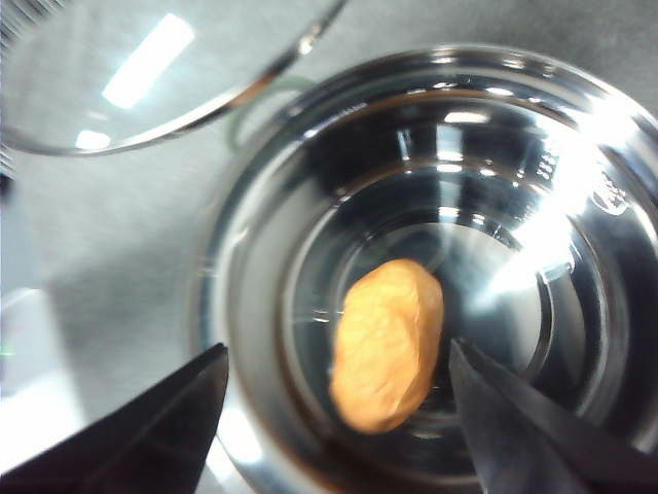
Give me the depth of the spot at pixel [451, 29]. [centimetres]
Approximately 40.8 cm
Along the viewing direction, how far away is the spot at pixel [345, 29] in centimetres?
Approximately 43.5 cm
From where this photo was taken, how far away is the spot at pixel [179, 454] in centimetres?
Approximately 9.3 cm
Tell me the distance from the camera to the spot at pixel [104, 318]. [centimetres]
Approximately 39.4 cm
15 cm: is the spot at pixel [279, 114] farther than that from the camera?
Yes
